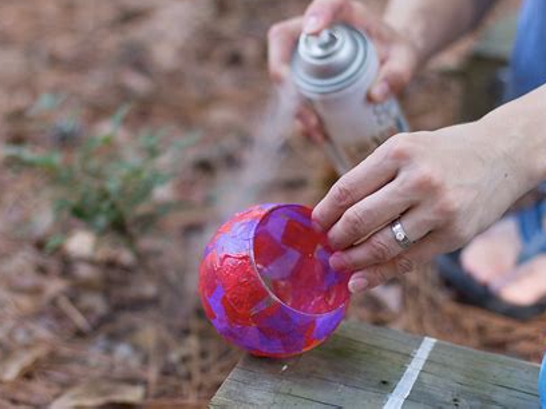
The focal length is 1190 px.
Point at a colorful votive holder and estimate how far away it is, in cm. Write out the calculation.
Pixel: (272, 282)
Edges: (238, 213), (305, 350)
Size in the image = sqrt((305 - 238)^2 + (350 - 213)^2) = 153 px
Physical size ≈ 11.1 cm
Distance from the camera = focal length * physical size / size in the image = 1190 * 11.1 / 153 = 86.3 cm
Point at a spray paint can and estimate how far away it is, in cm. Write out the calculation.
Pixel: (344, 92)
Edges: (323, 31), (367, 155)
Size in the image = sqrt((367 - 323)^2 + (155 - 31)^2) = 132 px
Physical size ≈ 10.9 cm
Distance from the camera = focal length * physical size / size in the image = 1190 * 10.9 / 132 = 98.3 cm
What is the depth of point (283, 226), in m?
0.91
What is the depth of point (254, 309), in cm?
83.5
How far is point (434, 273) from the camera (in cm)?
126.5
